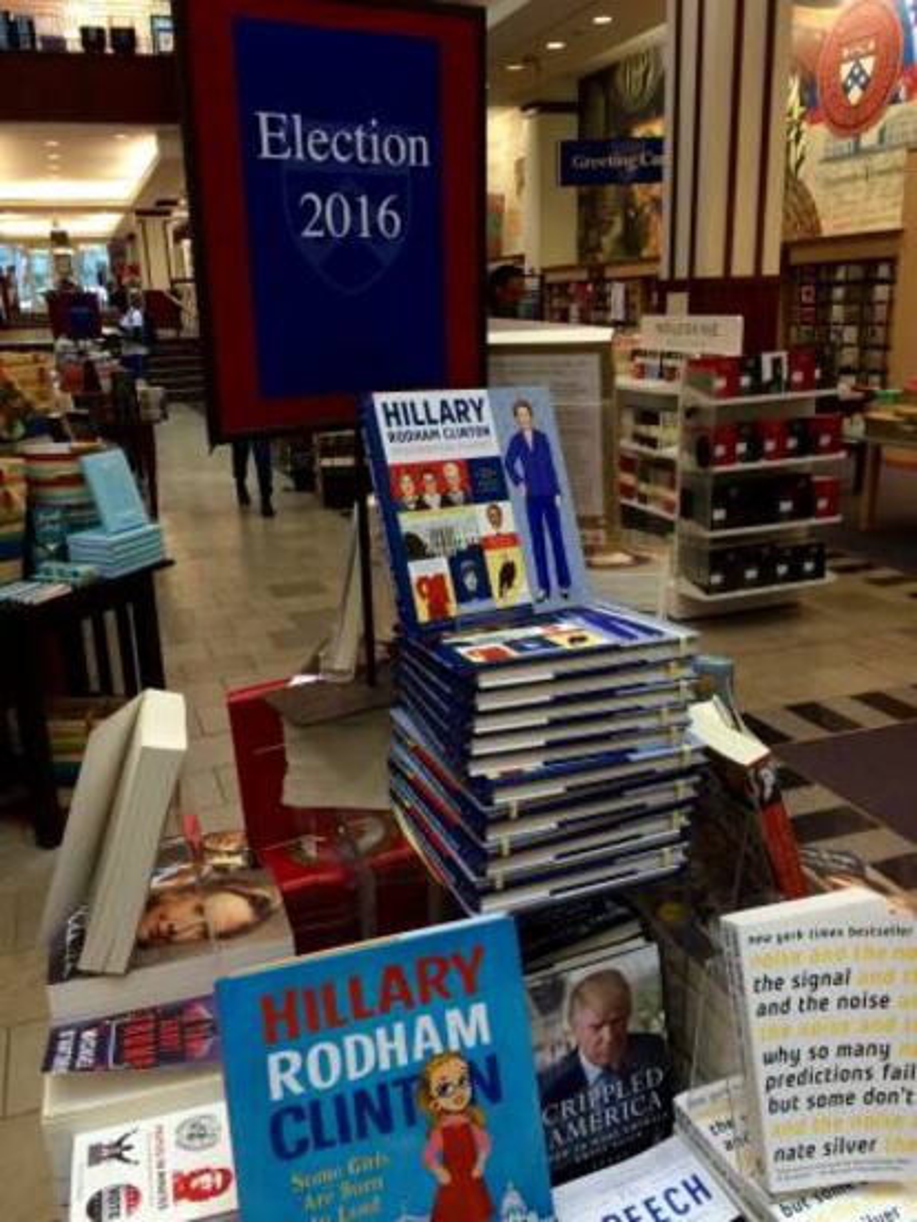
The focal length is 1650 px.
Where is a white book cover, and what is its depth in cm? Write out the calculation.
Pixel: (156, 1169)
Edge pixels: (71, 1185), (231, 1154)
Span in the image = √((231 - 71)² + (1185 - 1154)²) = 163 px
Physical span ≈ 12.3 cm
Depth = focal length · physical span / span in the image = 1650 · 12.3 / 163 = 124.5 cm
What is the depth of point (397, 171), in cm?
150.6
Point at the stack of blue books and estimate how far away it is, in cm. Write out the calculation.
Pixel: (521, 665)
Edge pixels: (441, 395), (583, 891)
Span in the image = √((583 - 441)² + (891 - 395)²) = 516 px
Physical span ≈ 42.1 cm
Depth = focal length · physical span / span in the image = 1650 · 42.1 / 516 = 134.6 cm
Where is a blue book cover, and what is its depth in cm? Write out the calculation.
Pixel: (386, 1081)
Edge pixels: (227, 1090), (532, 1072)
Span in the image = √((532 - 227)² + (1090 - 1072)²) = 306 px
Physical span ≈ 22.3 cm
Depth = focal length · physical span / span in the image = 1650 · 22.3 / 306 = 120.2 cm
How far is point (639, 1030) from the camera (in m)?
1.336
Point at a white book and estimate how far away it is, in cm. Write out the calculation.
Pixel: (134, 831)
Edge pixels: (100, 970), (169, 691)
Span in the image = √((169 - 100)² + (970 - 691)²) = 287 px
Physical span ≈ 23.2 cm
Depth = focal length · physical span / span in the image = 1650 · 23.2 / 287 = 133.4 cm
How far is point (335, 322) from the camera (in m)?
1.512
